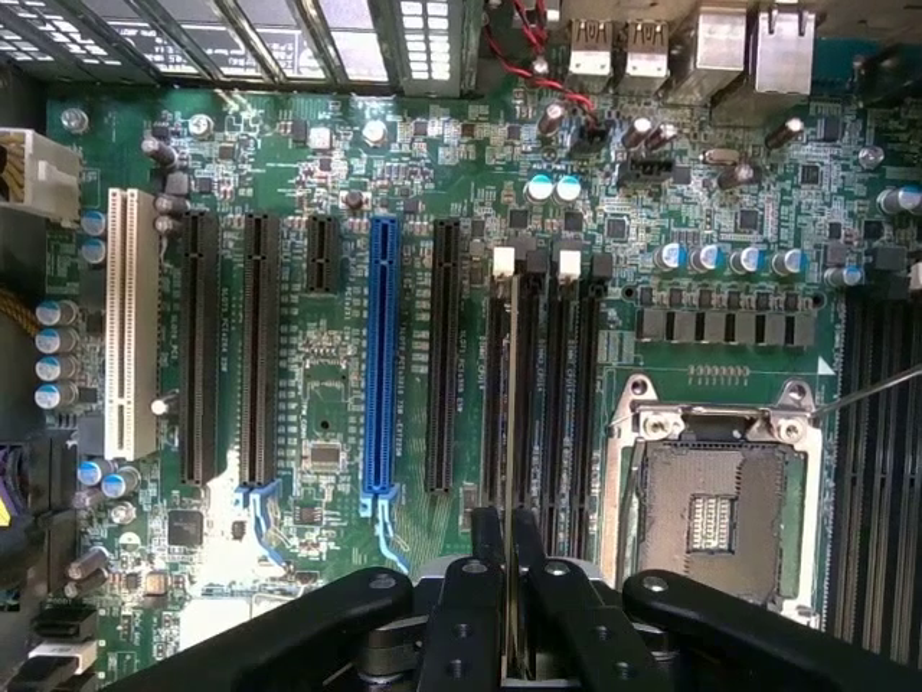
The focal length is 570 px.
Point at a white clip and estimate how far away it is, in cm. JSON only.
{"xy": [503, 260], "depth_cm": 17.6}
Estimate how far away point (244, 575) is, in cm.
19.6
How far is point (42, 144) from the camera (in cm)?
17.0
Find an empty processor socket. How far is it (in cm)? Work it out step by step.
Location: (713, 505)
Opposite edges: (603, 484), (819, 503)
Size in pixels = sqrt((819 - 603)^2 + (503 - 484)^2) = 217 px
True size ≈ 7.7 cm
Depth = focal length * true size / size in pixels = 570 * 7.7 / 217 = 20.2 cm
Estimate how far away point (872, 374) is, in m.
0.195
